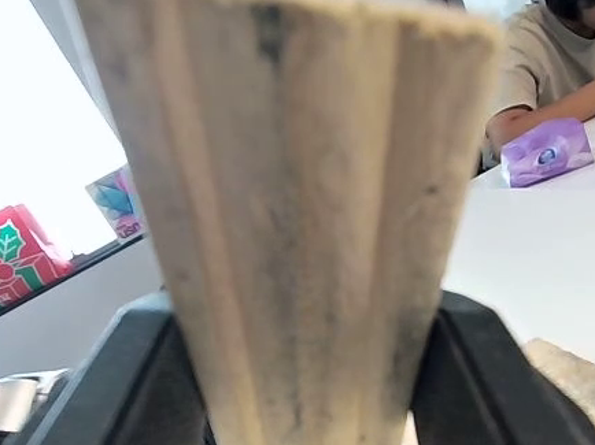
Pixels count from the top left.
Tell me the distance from the viewpoint to point [278, 363]. I need it in inches.
3 inches
Compute the depth of point [257, 403] in camera coordinates. I need it in inches.
3 inches
does the camera sit more than 4.3 inches from the leg @ [303, 207]
No
ok so point [268, 438] and point [558, 84], which one is further away from the camera in this shot
Point [558, 84]
Quick check: how far is point [442, 212] from point [172, 322] in inches?
2 inches
How far into the scene is point [318, 369], counting from the camera in inches?
3 inches
Please tell me the depth of point [172, 322] as seen from the camera. I need it in inches.
3 inches
